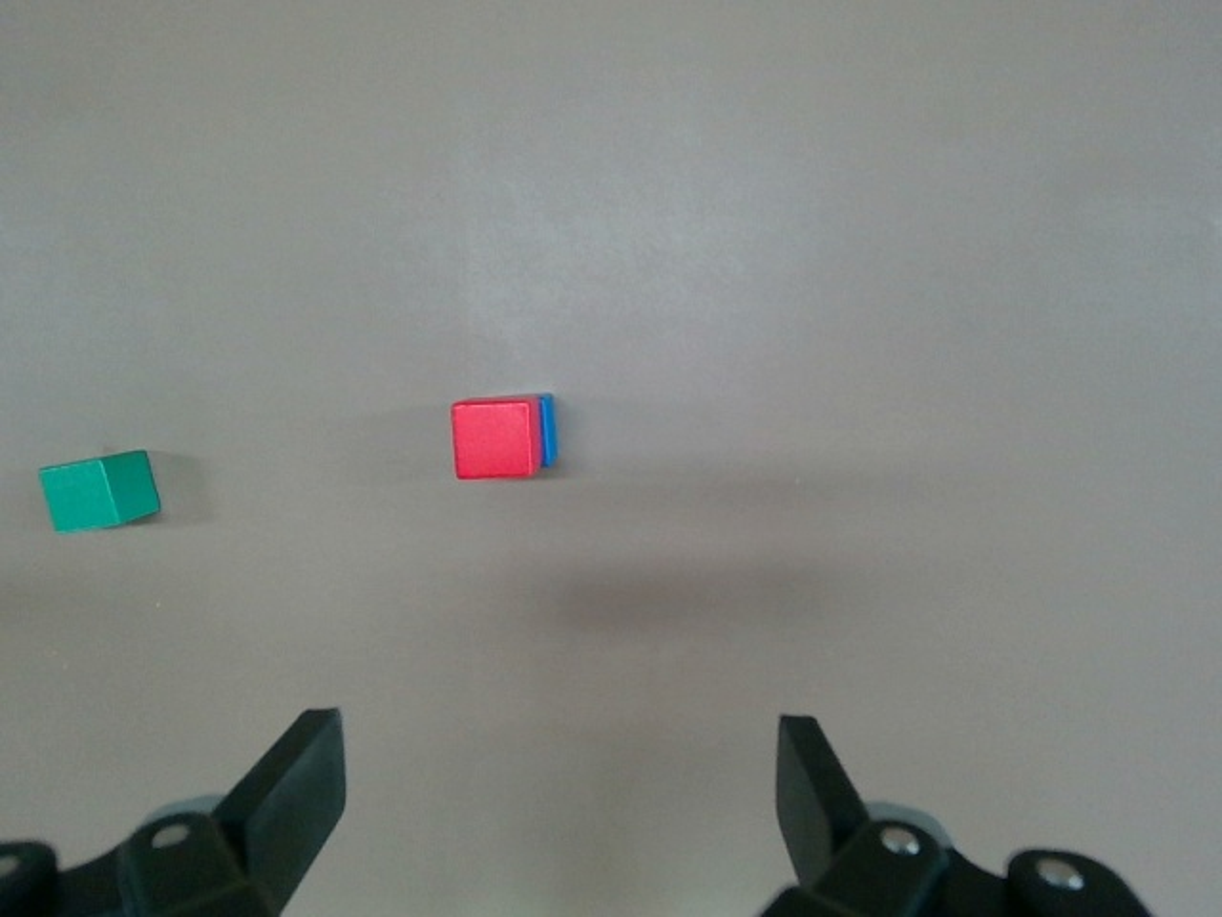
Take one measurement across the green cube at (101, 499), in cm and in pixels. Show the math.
Real size ≈ 5.0 cm
Edge pixels: (94, 459), (106, 527)
Size in pixels = √((106 − 94)² + (527 − 459)²) = 69 px
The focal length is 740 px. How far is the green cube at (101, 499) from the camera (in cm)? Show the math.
Depth = focal length × real size / size in pixels = 740 × 5.0 / 69 = 53.6 cm
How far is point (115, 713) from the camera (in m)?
0.610
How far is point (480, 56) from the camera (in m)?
0.525
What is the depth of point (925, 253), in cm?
53.6
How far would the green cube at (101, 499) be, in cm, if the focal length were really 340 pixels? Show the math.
Depth = focal length × real size / size in pixels = 340 × 5.0 / 69 = 24.6 cm
